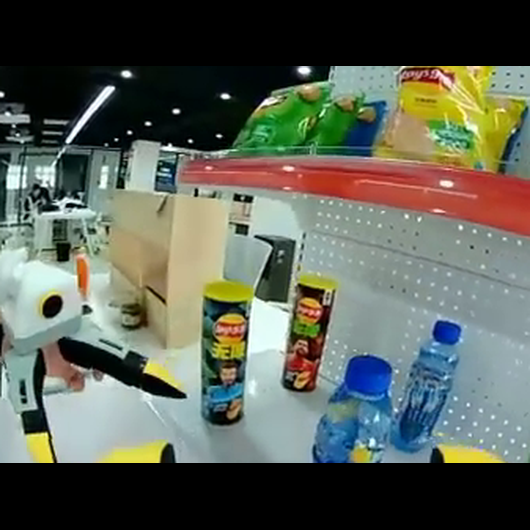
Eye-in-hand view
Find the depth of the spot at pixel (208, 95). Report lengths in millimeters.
The depth is 4024 mm.
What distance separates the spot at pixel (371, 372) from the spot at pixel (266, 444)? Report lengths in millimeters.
Looks like 258 mm.
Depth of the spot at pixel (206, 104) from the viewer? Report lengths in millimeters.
Its depth is about 4403 mm.
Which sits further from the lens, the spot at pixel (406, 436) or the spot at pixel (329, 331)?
The spot at pixel (329, 331) is deeper.
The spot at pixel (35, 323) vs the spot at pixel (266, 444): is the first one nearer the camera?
Yes
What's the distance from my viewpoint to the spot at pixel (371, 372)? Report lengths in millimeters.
Roughly 253 mm from the viewpoint.
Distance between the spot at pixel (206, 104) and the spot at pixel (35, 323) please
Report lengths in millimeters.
About 4849 mm apart.
